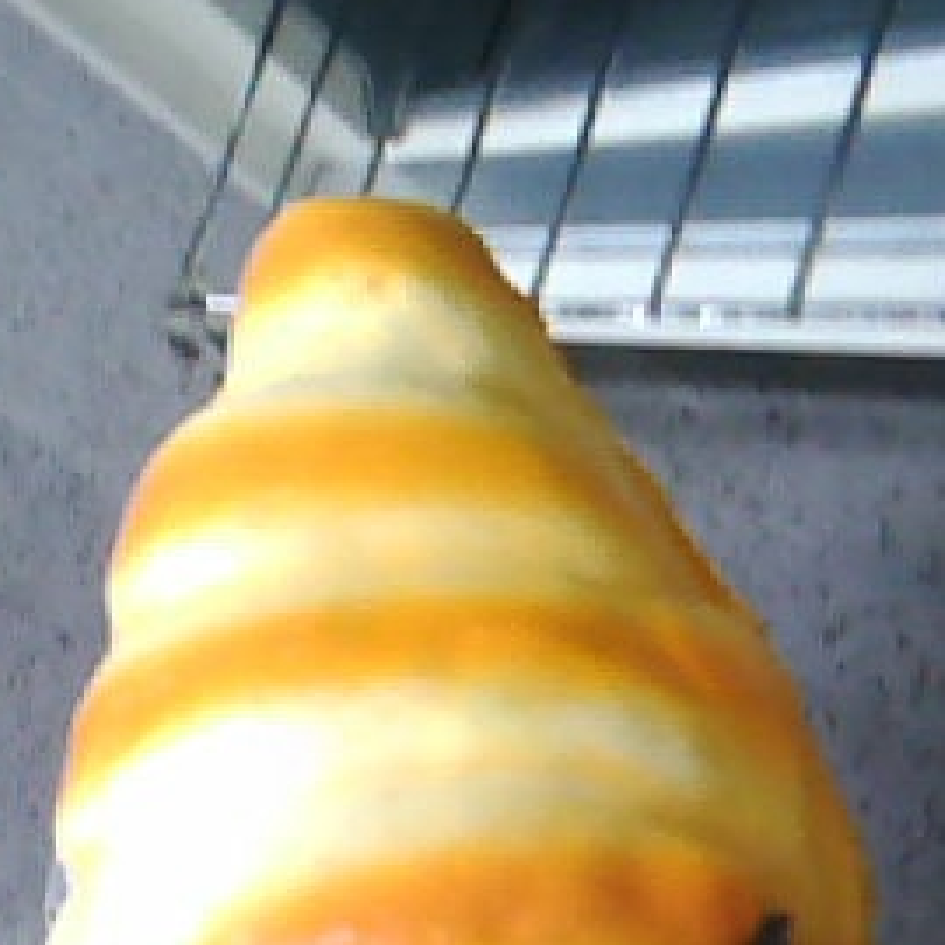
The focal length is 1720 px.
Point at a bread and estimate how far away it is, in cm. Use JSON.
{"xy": [449, 785], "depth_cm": 10.7}
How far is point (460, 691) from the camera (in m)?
0.111
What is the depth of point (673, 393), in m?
0.329
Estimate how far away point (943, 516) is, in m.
0.282
